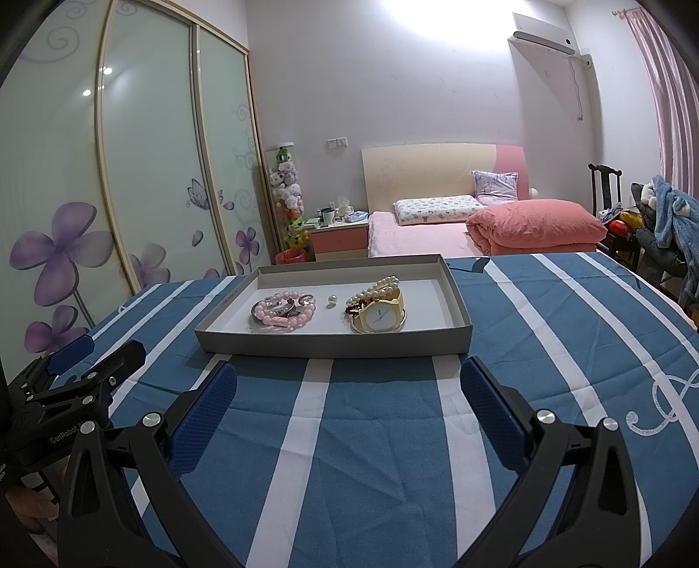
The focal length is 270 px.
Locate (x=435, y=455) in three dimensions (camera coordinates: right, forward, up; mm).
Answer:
(64, 163, -127)

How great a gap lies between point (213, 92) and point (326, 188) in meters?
1.274

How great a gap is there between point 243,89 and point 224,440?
2533 millimetres

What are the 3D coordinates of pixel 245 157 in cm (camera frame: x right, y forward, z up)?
(-83.3, 188.1, 101.4)

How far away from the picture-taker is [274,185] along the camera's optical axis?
6.813 feet

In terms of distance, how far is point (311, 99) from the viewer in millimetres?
1923

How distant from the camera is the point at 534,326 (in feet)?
0.882

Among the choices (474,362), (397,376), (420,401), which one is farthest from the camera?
(397,376)

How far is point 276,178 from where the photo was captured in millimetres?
2046

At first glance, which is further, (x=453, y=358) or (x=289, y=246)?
(x=289, y=246)

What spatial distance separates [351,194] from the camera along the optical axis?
88.65 inches

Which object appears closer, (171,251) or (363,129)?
(171,251)

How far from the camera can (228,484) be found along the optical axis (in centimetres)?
15.1

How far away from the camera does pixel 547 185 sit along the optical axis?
1.959m

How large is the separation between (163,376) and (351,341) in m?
0.250

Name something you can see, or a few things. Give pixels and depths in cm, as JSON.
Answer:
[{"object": "tray", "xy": [331, 343], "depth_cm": 27.0}]

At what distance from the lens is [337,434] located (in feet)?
0.640

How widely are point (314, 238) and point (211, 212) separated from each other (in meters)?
0.855
